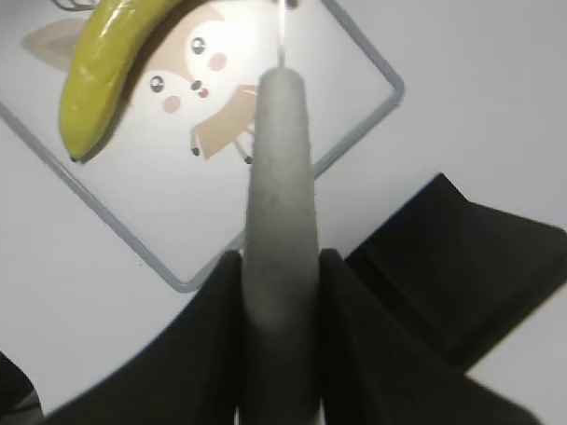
How far is the surface at (241, 187) located from the surface at (213, 132)? (in mm) -> about 44 millimeters
Please report the distance between the lens and the surface at (69, 384). (in mm) -> about 360 millimeters
Which one is less deep in the scene, the surface at (538, 210) or the surface at (366, 343)? -> the surface at (366, 343)
What distance is the surface at (67, 111) from the camera at? (in mm) -> about 290 millimeters
Tell me if the surface at (240, 74) is nearer to the camera than 200 millimeters. (Y/N) -> N
Give me the depth of the surface at (241, 187). (in mm) -> about 330 millimeters
